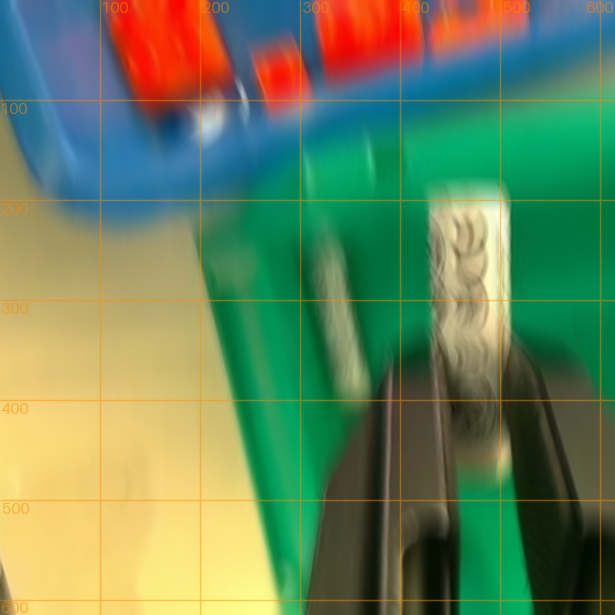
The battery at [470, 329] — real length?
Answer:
Approximately 48 mm
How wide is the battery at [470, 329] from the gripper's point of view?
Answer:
Approximately 13 mm
